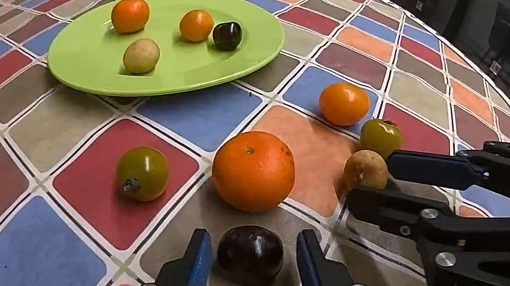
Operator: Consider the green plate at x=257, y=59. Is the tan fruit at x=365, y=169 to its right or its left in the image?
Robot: Right
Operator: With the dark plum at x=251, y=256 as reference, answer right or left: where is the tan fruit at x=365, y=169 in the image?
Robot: Right
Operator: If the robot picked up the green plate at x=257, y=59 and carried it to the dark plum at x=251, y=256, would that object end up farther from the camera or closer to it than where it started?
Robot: Closer
